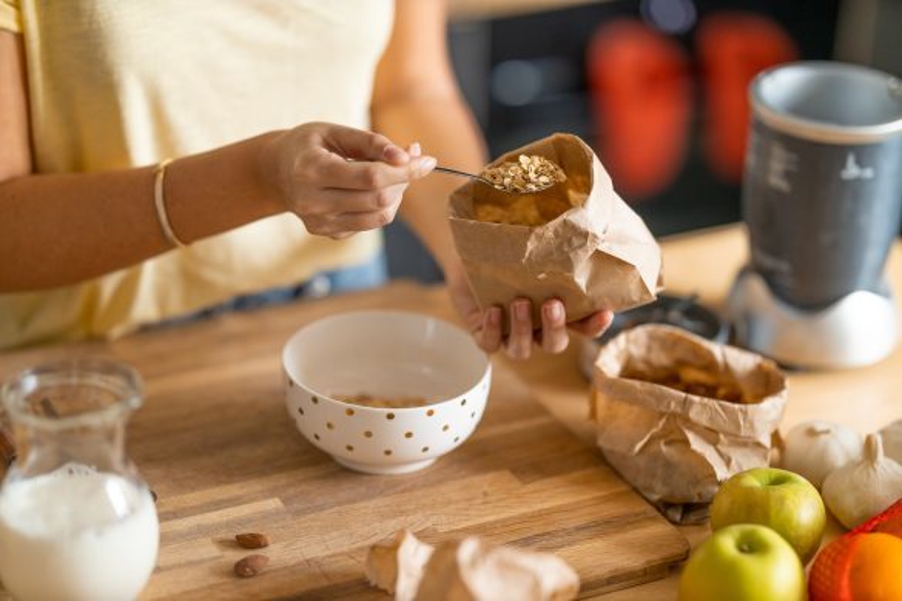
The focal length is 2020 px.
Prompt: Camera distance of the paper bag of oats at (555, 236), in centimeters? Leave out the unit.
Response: 141.8

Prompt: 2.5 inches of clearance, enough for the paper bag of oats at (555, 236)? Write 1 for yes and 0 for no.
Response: 0

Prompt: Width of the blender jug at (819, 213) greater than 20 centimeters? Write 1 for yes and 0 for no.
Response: 0

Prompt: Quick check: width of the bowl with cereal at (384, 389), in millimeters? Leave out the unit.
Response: 159

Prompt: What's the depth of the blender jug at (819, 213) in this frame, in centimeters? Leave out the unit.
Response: 161.6

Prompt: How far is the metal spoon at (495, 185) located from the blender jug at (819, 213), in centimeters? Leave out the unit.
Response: 30.2

